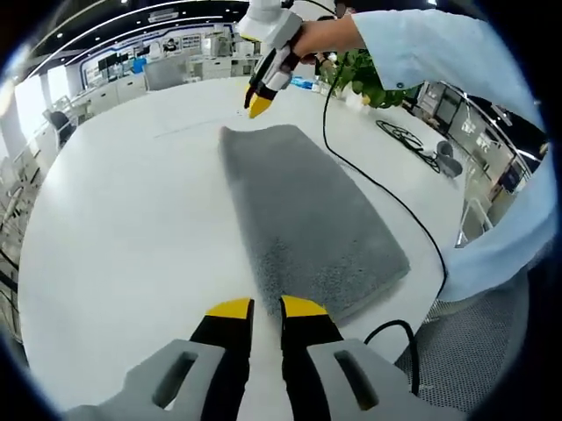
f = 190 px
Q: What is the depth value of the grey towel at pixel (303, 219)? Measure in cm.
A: 23.1
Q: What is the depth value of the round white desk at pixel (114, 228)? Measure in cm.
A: 19.0
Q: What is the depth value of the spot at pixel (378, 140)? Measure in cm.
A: 47.1
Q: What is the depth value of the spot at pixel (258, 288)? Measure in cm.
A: 17.6
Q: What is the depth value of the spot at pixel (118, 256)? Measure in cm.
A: 16.8
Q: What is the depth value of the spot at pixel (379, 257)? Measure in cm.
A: 18.9
